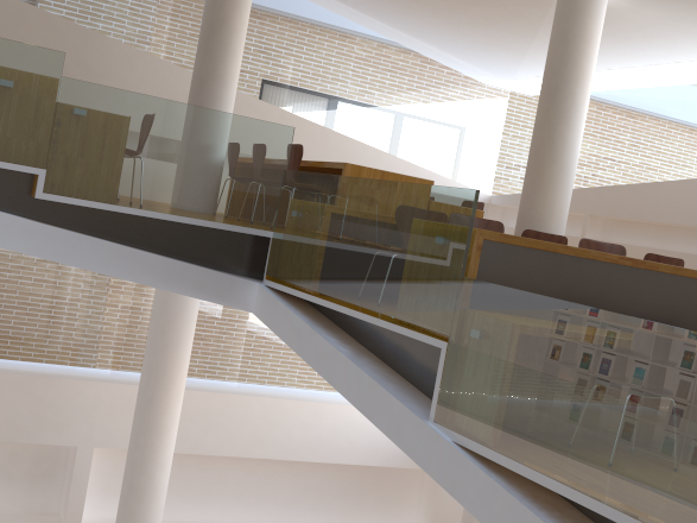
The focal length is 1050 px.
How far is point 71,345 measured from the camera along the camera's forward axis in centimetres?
1191

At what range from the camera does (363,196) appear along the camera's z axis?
6.47 metres

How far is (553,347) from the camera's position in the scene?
4618 millimetres

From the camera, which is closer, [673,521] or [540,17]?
[673,521]

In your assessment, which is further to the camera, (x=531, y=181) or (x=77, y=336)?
(x=77, y=336)

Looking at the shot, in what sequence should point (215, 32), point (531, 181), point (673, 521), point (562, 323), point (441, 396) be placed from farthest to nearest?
point (215, 32) > point (531, 181) > point (441, 396) > point (562, 323) > point (673, 521)

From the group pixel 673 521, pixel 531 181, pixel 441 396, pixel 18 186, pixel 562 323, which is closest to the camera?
pixel 673 521

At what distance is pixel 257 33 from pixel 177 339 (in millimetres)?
4015

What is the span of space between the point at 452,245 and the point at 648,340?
1589 millimetres

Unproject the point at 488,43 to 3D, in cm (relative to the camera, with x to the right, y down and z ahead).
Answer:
(159, -248, 1190)

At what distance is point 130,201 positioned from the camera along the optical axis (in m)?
7.29

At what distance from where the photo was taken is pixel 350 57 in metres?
12.7

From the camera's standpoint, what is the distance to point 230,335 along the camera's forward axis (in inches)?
494

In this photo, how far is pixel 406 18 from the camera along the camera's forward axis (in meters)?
12.1

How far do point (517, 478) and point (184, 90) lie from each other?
7.93m

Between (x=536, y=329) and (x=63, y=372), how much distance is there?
823 centimetres

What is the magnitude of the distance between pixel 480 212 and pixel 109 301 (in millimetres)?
5182

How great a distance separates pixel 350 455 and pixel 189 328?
363 centimetres

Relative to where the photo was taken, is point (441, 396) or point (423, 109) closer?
point (441, 396)

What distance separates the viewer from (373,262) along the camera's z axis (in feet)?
20.5

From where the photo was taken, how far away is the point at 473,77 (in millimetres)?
13352

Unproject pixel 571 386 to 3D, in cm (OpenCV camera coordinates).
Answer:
(96, 54, 447)

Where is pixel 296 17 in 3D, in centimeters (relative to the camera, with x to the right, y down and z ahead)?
(-60, -285, 1244)
